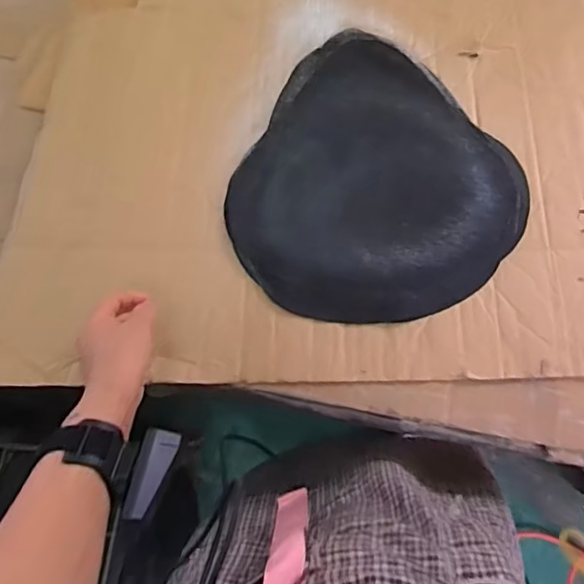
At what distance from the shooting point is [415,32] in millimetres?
721

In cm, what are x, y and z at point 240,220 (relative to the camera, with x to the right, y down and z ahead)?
(-6.1, -9.6, 67.7)

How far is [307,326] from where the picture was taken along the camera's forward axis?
0.66 metres

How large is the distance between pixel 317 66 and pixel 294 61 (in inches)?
2.25

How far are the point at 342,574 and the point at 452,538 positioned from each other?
0.12 m

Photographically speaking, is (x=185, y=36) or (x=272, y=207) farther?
(x=185, y=36)

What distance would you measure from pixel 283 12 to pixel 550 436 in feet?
2.23

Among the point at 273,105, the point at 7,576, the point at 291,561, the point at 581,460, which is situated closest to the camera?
the point at 7,576

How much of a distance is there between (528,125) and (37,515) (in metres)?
0.67

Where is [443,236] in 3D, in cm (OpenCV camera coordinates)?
(19.0, -7.0, 63.2)

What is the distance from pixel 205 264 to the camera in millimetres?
680

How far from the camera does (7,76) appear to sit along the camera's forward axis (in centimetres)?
76.3

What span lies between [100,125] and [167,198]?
137 millimetres

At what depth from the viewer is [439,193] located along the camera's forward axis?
0.64m

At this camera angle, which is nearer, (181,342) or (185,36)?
(181,342)

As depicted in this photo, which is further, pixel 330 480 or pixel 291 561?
pixel 330 480

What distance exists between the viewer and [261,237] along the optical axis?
665 millimetres

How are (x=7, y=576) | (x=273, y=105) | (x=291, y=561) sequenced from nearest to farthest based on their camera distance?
(x=7, y=576), (x=291, y=561), (x=273, y=105)

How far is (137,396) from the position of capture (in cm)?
53.1

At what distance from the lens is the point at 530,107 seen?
0.67 meters

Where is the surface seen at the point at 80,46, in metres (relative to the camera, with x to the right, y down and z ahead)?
(-0.292, -0.348, 0.735)

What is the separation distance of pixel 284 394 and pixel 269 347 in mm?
57

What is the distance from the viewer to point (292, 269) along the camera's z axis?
2.123 feet
